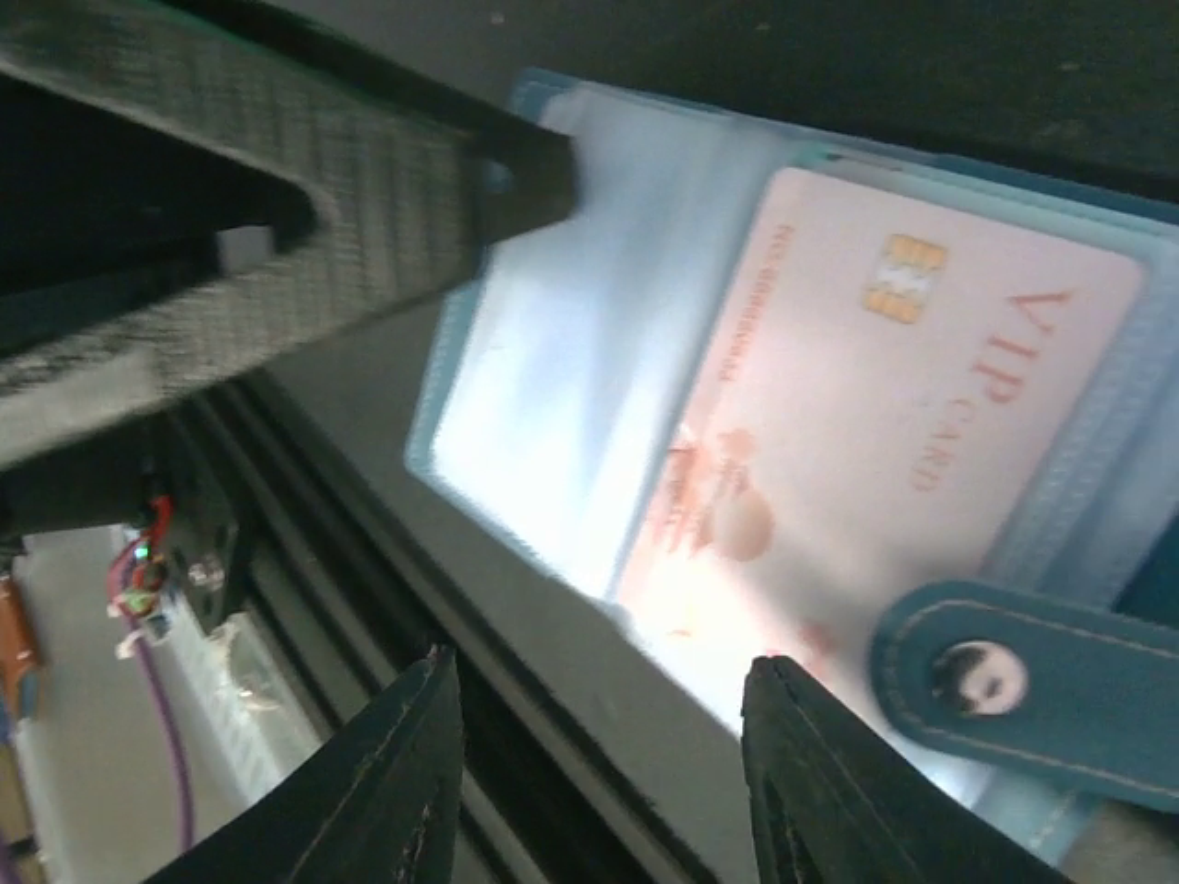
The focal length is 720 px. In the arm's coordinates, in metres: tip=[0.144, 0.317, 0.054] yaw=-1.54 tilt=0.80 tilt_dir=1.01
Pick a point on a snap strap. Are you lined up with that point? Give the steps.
Snap strap: pixel (1045, 689)
Spot straight below the gripper: (739, 633)
Offset right in the picture: about 0.045 m
Offset up in the picture: about 0.004 m
Picture right, in the arm's axes = (cos(yaw), sin(yaw)) = (cos(-1.54), sin(-1.54)) = (0.031, -1.000)
Picture up, in the arm's axes = (-sin(yaw), cos(yaw)) = (1.000, 0.031)
Move = offset right * picture right + offset up * picture up = 0.045 * (0.031, -1.000) + 0.004 * (1.000, 0.031) = (0.005, -0.045) m
Target = tip + move = (0.144, 0.317) + (0.005, -0.045) = (0.149, 0.272) m
Distance to move = sqrt(0.005^2 + (-0.045)^2) = 0.045 m
Lined up (within 0.02 m)? 0.045 >= 0.02, so no
